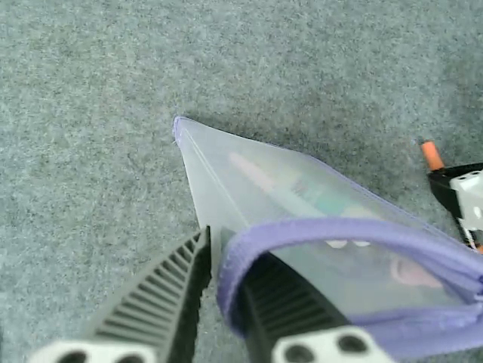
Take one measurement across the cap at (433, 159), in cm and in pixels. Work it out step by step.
Actual span ≈ 3.0 cm
Edge pixels: (425, 141), (438, 170)
Span in pixels = √((438 − 425)² + (170 − 141)²) = 32 px
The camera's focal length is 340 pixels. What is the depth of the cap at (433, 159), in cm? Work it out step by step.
Depth = focal length × actual span ÷ span in pixels = 340 × 3.0 ÷ 32 = 31.9 cm
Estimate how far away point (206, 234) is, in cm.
13.8
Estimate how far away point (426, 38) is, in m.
0.348
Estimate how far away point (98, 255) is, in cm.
28.4
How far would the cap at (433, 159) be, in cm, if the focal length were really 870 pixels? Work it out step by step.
Depth = focal length × actual span ÷ span in pixels = 870 × 3.0 ÷ 32 = 81.6 cm
